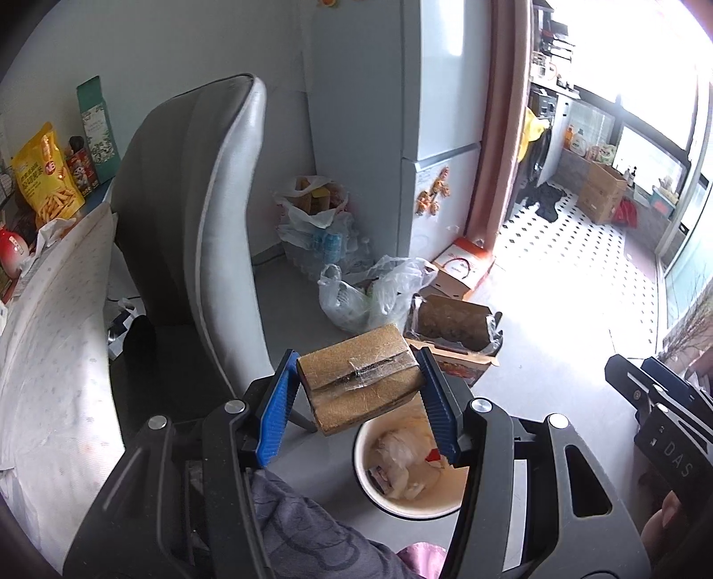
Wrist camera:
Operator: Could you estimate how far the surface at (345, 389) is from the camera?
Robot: About 96 mm from the camera.
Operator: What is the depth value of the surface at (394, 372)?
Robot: Close to 102 mm.
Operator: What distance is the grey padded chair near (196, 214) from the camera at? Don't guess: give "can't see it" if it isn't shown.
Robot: That's 189 mm.
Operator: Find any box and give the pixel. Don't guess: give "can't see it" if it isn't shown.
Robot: (361, 383)
